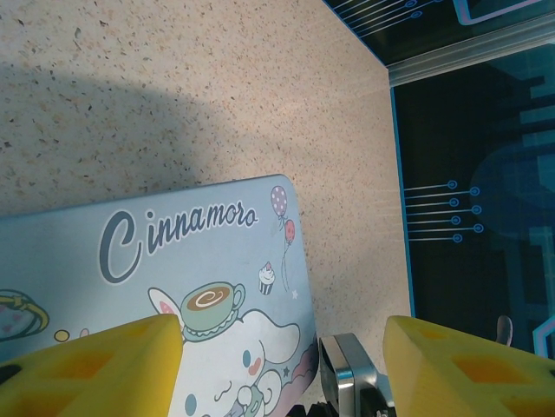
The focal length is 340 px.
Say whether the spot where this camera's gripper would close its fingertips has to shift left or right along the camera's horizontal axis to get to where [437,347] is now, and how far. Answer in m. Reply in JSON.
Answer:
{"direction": "right", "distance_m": 0.032}

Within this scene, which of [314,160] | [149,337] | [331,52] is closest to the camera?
[149,337]

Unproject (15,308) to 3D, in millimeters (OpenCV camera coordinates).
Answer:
(-68, 26, 87)

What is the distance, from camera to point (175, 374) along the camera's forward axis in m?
0.090

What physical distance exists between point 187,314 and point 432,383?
0.094m

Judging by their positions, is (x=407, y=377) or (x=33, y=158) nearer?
(x=407, y=377)

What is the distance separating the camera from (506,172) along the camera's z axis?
638mm

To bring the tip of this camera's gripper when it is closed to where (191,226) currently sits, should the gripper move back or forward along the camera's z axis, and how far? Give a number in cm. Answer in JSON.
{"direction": "forward", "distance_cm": 4.4}

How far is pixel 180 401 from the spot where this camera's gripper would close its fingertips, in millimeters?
64

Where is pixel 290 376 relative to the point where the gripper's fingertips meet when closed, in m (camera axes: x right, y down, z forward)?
(0.006, 0.060, 0.094)

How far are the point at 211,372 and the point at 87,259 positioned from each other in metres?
0.072

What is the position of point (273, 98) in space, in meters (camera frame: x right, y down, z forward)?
(-0.004, -0.108, 0.335)

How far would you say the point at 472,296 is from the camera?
0.675 meters

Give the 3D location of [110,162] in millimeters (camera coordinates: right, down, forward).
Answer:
(-95, -26, 191)

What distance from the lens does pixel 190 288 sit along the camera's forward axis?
5.29 inches

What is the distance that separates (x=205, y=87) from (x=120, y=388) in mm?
236

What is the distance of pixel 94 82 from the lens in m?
0.187

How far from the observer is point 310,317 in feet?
0.689

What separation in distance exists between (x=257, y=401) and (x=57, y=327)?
106 millimetres

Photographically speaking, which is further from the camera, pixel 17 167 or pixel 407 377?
pixel 17 167

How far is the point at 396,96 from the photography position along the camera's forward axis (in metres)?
0.752

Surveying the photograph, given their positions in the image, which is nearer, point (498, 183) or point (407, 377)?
point (407, 377)

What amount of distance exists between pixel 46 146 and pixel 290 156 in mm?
226

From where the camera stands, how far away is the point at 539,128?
608 mm

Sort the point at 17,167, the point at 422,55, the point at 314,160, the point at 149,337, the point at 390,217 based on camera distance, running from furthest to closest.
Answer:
the point at 422,55 > the point at 390,217 > the point at 314,160 > the point at 17,167 > the point at 149,337

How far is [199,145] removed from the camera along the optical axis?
0.247 metres

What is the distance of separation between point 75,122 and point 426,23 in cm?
60.4
